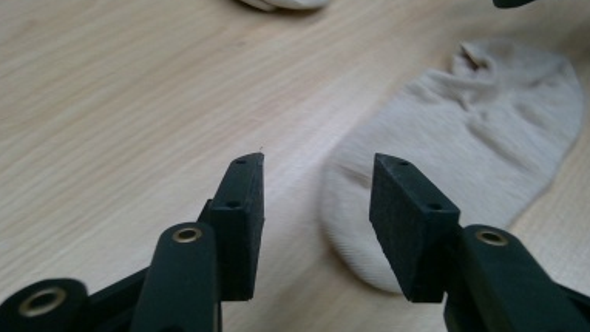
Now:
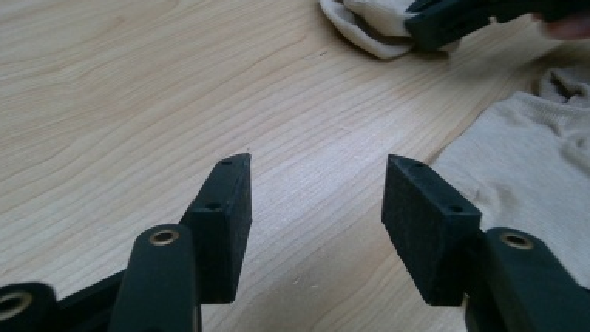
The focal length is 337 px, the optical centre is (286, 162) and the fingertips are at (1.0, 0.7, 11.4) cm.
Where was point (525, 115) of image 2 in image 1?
[435, 91]
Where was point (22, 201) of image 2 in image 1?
out of view
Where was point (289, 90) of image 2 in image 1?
[204, 84]
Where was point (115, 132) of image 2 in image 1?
[20, 142]
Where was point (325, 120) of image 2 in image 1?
[238, 112]
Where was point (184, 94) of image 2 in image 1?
[95, 98]
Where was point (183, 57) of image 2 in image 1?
[96, 59]
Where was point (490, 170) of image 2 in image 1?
[396, 150]
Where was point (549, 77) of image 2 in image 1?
[459, 52]
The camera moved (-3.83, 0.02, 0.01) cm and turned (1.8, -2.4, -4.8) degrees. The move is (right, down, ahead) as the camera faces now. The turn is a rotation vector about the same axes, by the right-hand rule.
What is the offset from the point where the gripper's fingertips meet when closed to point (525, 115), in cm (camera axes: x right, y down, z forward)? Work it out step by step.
Same point in image 1: (435, 91)
Lens distortion: small
Without the rotation = (435, 91) rotated by (-1.8, 2.4, 4.8) degrees = (456, 114)
Parallax in x = 456 - 525 = -69 px
Pixels from centre = 456 - 286 = 170 px
Depth = (focal length * move right - pixels from centre * move ahead) / parallax = (337 * (-3.83) - 170 * 0.01) / (-69) = (-1290.71 - 1.7) / (-69) = -1292.41 / (-69) = 18.7 cm
Right of the camera ≈ 13.5 cm
Down from the camera ≈ -2.7 cm
From the fingertips = (right, down, depth) - fingertips = (13.5, -2.7, 18.7) - (1.0, 0.7, 11.4) = (12.5, -3.4, 7.3) cm
Between the fingers? no
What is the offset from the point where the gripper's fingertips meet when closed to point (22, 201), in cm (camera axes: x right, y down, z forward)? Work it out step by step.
Same point in image 1: out of view, so can't triangulate
Depth ≈ 15.5 cm
Right of the camera ≈ -12.3 cm
Down from the camera ≈ 1.8 cm
From the fingertips = (right, down, depth) - fingertips = (-12.3, 1.8, 15.5) - (1.0, 0.7, 11.4) = (-13.3, 1.1, 4.1) cm
Between the fingers? no
